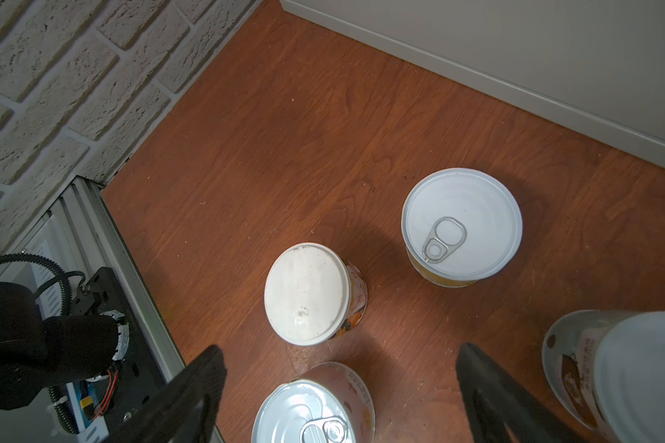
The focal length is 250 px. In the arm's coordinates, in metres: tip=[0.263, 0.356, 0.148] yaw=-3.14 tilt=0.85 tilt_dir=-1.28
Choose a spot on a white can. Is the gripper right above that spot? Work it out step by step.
White can: at (316, 287)
Going straight down, the gripper lands at: (385, 329)
Gap right in the image ≈ -0.036 m
Gap up in the image ≈ 0.030 m
Image right, in the arm's axes = (cos(yaw), sin(yaw)) = (cos(-3.14), sin(-3.14)) = (-1.000, -0.002)
Image up, in the arm's axes = (-sin(yaw), cos(yaw)) = (0.002, -1.000)
Move = gap right · image right + gap up · image up = -0.036 · (-1.000, -0.002) + 0.030 · (0.002, -1.000) = (0.036, -0.030) m
Target = tip + move = (0.263, 0.356) + (0.036, -0.030) = (0.299, 0.326) m
Distance to move = √(0.036² + (-0.030)²) = 0.047 m
Lined up (within 0.02 m)? 0.047 ≥ 0.02, so no
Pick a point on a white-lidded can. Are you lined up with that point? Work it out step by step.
White-lidded can: at (461, 214)
Going straight down, the gripper lands at: (385, 329)
Gap right in the image ≈ 0.065 m
Gap up in the image ≈ 0.074 m
Image right, in the arm's axes = (cos(yaw), sin(yaw)) = (cos(-3.14), sin(-3.14)) = (-1.000, -0.002)
Image up, in the arm's axes = (-sin(yaw), cos(yaw)) = (0.002, -1.000)
Move = gap right · image right + gap up · image up = 0.065 · (-1.000, -0.002) + 0.074 · (0.002, -1.000) = (-0.065, -0.074) m
Target = tip + move = (0.263, 0.356) + (-0.065, -0.074) = (0.198, 0.282) m
Distance to move = √((-0.065)² + (-0.074)²) = 0.098 m
Lined up (within 0.02 m)? 0.098 ≥ 0.02, so no
